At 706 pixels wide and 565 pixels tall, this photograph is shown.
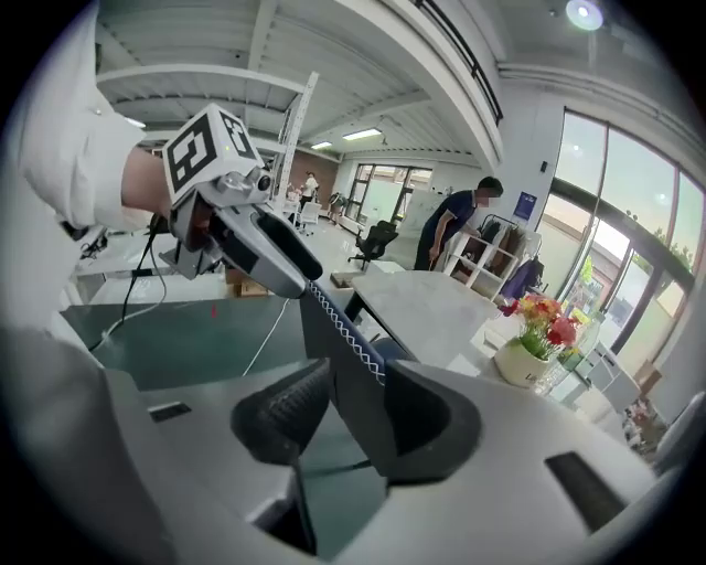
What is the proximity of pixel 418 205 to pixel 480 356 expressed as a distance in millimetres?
3752

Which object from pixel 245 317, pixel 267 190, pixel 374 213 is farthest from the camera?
pixel 374 213

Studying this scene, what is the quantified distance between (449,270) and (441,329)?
1934mm

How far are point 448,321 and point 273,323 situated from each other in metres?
1.15

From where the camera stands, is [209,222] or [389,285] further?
[389,285]

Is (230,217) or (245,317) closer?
(230,217)

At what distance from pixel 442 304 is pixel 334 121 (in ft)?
15.19

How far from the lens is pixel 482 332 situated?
1.363 ft

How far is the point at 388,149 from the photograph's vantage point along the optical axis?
14.124 ft

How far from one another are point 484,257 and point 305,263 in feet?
6.95

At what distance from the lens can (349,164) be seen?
5.74 metres

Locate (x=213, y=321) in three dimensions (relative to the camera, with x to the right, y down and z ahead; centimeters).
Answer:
(-99.7, 32.2, 96.5)

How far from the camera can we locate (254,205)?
16.1 cm

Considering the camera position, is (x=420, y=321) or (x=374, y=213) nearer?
(x=420, y=321)

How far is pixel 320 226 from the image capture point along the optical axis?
5523mm

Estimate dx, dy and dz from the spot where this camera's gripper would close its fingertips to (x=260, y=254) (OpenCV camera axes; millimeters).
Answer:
(-67, -71, 17)

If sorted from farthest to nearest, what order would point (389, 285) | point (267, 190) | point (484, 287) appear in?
point (484, 287) → point (389, 285) → point (267, 190)

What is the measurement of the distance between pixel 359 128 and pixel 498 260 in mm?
4076

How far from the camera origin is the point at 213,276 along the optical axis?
1.51 metres

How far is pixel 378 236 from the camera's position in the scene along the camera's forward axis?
9.537 feet

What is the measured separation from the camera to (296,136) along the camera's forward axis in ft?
2.85

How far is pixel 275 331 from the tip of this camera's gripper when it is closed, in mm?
1185

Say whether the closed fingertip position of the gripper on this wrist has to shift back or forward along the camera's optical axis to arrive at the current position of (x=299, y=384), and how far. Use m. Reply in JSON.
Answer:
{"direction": "back", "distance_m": 0.031}

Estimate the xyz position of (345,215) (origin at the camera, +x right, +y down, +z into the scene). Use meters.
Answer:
(-0.286, -2.340, 6.190)

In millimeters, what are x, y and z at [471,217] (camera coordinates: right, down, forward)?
(2360, -1171, 2824)

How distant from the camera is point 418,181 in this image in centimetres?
409.2

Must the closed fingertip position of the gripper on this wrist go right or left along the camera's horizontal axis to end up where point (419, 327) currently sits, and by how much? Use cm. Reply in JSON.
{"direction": "right", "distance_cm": 16.4}
